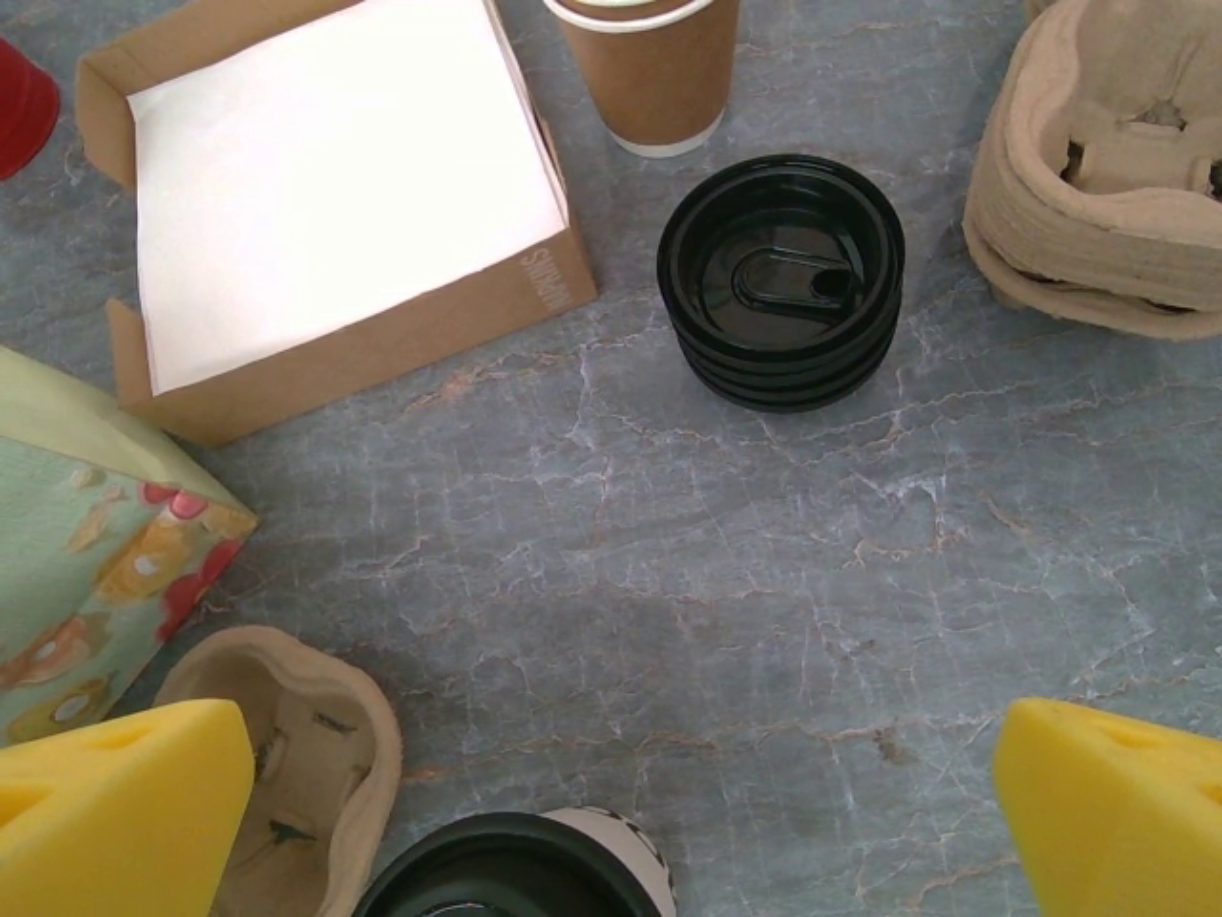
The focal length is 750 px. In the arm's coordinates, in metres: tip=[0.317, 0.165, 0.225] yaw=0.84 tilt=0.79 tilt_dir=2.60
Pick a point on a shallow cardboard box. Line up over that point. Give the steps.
Shallow cardboard box: pixel (545, 281)
Going straight down, the gripper lands at: (723, 708)
Error right in the image ~ -0.066 m
Error up in the image ~ 0.174 m
Image right, in the arm's axes = (cos(yaw), sin(yaw)) = (cos(0.84), sin(0.84)) = (0.667, 0.745)
Image up, in the arm's axes = (-sin(yaw), cos(yaw)) = (-0.745, 0.667)
Move = error right * image right + error up * image up = -0.066 * (0.667, 0.745) + 0.174 * (-0.745, 0.667) = (-0.174, 0.067) m
Target = tip + move = (0.317, 0.165) + (-0.174, 0.067) = (0.143, 0.232) m
Length of the move = sqrt((-0.174)**2 + 0.067**2) = 0.186 m
Lined up before the move (within 0.02 m)? 0.186 >= 0.02, so no
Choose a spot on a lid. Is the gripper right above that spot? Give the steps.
Lid: pixel (489, 864)
Going straight down, the gripper lands at: (723, 708)
Error right in the image ~ -0.050 m
Error up in the image ~ -0.034 m
Image right, in the arm's axes = (cos(yaw), sin(yaw)) = (cos(0.84), sin(0.84)) = (0.667, 0.745)
Image up, in the arm's axes = (-sin(yaw), cos(yaw)) = (-0.745, 0.667)
Move = error right * image right + error up * image up = -0.050 * (0.667, 0.745) + (-0.034) * (-0.745, 0.667) = (-0.008, -0.060) m
Target = tip + move = (0.317, 0.165) + (-0.008, -0.060) = (0.309, 0.105) m
Length of the move = sqrt((-0.008)**2 + (-0.060)**2) = 0.061 m
Lined up (within 0.02 m)? 0.061 >= 0.02, so no
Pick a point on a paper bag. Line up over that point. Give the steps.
Paper bag: pixel (121, 530)
Going straight down, the gripper lands at: (723, 708)
Error right in the image ~ -0.215 m
Error up in the image ~ 0.063 m
Image right, in the arm's axes = (cos(yaw), sin(yaw)) = (cos(0.84), sin(0.84)) = (0.667, 0.745)
Image up, in the arm's axes = (-sin(yaw), cos(yaw)) = (-0.745, 0.667)
Move = error right * image right + error up * image up = -0.215 * (0.667, 0.745) + 0.063 * (-0.745, 0.667) = (-0.190, -0.118) m
Target = tip + move = (0.317, 0.165) + (-0.190, -0.118) = (0.127, 0.047) m
Length of the move = sqrt((-0.190)**2 + (-0.118)**2) = 0.224 m
Lined up before the move (within 0.02 m)? 0.224 >= 0.02, so no
